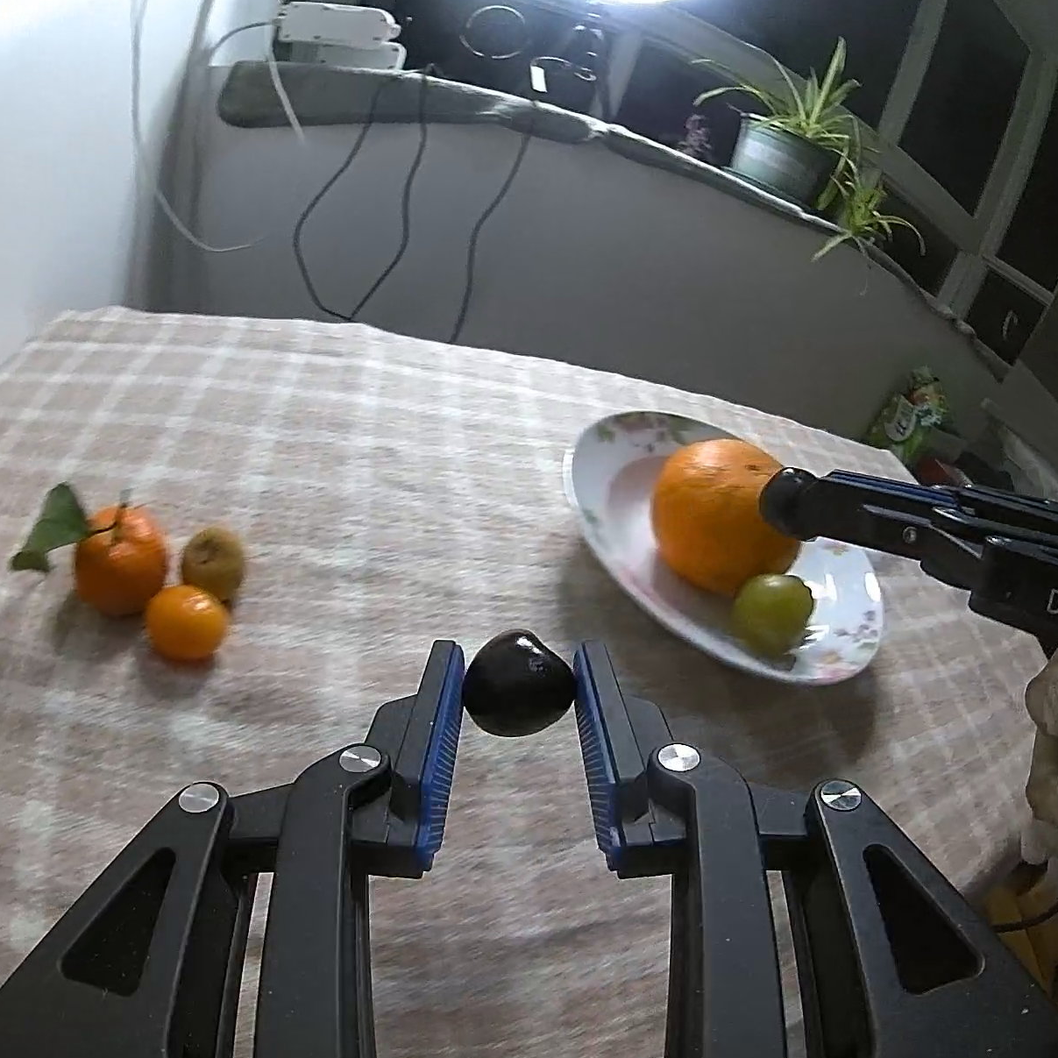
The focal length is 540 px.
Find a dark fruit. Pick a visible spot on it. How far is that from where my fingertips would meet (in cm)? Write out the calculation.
Where the fingertips would meet: pixel (518, 658), depth ≈ 13.1 cm
Dark fruit: pixel (517, 681), depth ≈ 11.1 cm
Ahead = object depth - fingertip depth = 11.1 - 13.1 = -2.0 cm
Right of the fingertips ≈ 0.0 cm
Down from the fingertips ≈ 0.0 cm
Total distance = √(ahead² + right² + down²) = √((-2.0)² + 0.0² + 0.0²) = 2.0 cm
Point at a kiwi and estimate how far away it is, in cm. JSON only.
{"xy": [213, 563], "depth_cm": 16.2}
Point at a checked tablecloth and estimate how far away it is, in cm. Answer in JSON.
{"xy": [320, 425], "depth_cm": 25.9}
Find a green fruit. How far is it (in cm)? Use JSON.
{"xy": [773, 613], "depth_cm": 18.7}
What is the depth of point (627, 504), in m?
0.261
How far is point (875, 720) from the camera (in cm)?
20.9
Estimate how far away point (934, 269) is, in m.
1.471
